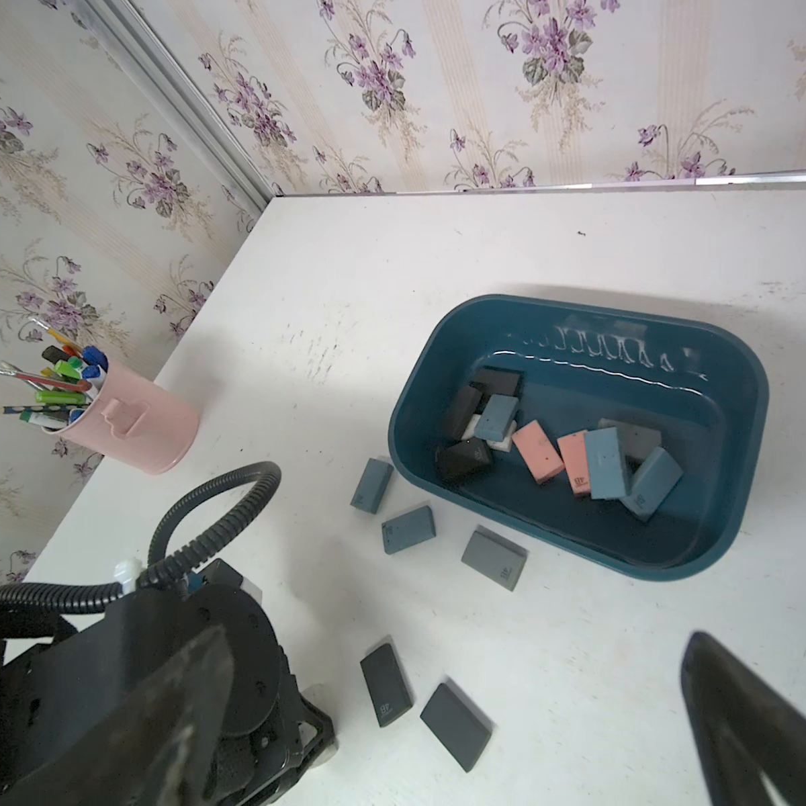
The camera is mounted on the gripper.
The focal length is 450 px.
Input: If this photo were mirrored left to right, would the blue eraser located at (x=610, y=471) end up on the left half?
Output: yes
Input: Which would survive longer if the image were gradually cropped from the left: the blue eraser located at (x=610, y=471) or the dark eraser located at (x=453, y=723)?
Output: the blue eraser
